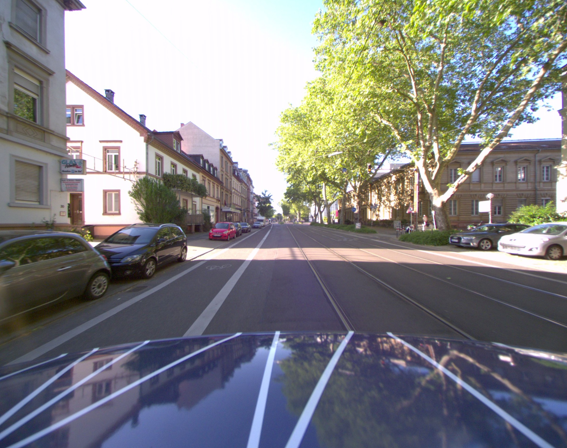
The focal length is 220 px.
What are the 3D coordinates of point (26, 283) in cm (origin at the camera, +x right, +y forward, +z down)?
(-402, 331, 93)

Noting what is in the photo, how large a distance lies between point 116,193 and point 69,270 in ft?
51.9

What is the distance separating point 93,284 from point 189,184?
17.6 metres

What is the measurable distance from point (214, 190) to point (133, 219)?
19253 mm

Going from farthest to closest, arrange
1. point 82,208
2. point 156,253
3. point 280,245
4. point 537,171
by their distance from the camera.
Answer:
point 537,171 > point 82,208 > point 280,245 > point 156,253

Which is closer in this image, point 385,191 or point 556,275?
point 556,275

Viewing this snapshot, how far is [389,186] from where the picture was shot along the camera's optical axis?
4371 cm

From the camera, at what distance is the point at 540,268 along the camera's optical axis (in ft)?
26.4

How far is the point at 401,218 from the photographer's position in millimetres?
39475

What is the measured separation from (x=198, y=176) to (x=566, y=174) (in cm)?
3413

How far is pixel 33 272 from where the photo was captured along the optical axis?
12.2ft

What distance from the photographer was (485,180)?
1145 inches

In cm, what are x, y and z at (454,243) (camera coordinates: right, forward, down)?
(942, 1219, 107)

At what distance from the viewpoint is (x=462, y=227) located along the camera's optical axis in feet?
96.0

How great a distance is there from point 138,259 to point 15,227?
669 cm

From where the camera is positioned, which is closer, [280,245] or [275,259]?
[275,259]

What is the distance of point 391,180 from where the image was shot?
1689 inches

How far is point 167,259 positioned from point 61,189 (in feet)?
24.2

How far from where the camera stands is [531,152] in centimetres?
2850

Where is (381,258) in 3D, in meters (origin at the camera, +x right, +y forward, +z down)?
(4.17, 9.34, 1.47)

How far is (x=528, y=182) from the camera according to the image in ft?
94.0

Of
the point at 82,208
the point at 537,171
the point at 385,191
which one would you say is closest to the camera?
the point at 82,208

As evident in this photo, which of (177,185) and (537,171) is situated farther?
(537,171)
